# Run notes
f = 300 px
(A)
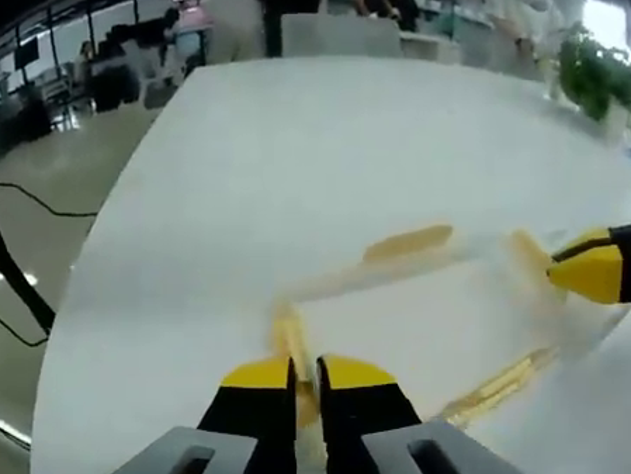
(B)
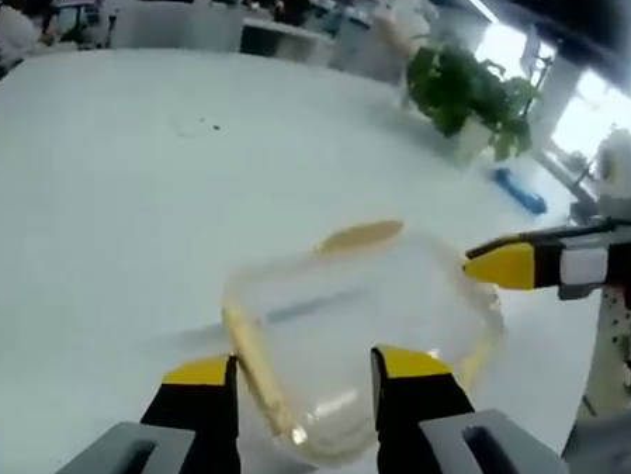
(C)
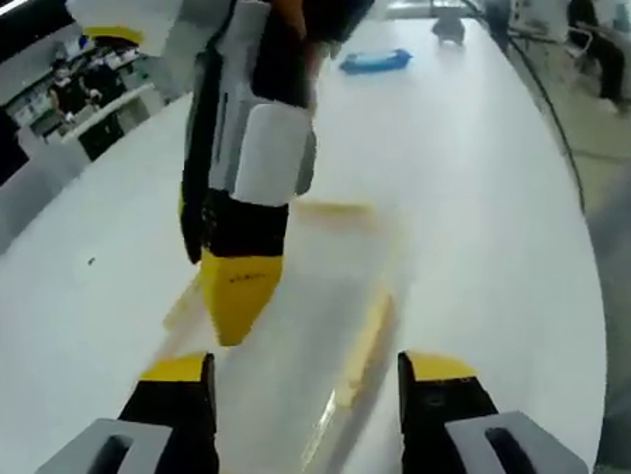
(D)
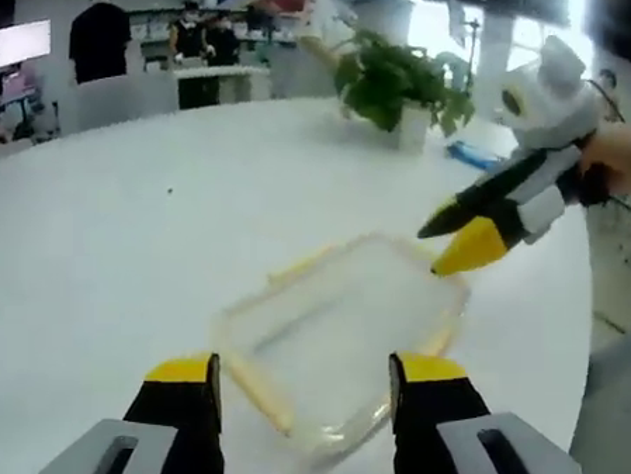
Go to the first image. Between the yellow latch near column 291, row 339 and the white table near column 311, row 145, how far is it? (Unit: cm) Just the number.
29.1

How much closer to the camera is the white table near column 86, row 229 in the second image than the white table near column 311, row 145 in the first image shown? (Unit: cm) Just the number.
17.8

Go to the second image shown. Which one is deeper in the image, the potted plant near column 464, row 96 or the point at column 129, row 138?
potted plant near column 464, row 96

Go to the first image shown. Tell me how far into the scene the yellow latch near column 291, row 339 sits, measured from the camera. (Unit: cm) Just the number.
17.6

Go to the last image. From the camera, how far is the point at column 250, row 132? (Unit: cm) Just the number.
71.8

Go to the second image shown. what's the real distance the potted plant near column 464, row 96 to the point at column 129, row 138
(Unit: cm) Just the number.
65.4

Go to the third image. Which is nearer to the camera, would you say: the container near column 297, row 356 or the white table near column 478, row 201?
container

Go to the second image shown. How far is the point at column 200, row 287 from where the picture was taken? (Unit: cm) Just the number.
22.7

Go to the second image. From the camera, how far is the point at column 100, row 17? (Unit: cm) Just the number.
200.9

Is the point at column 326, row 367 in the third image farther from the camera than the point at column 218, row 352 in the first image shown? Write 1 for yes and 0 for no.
1

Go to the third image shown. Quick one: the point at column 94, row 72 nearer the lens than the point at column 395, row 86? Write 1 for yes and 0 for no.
0

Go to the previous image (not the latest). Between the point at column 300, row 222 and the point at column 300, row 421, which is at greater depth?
point at column 300, row 222

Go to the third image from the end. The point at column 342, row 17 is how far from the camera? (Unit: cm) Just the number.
348.4

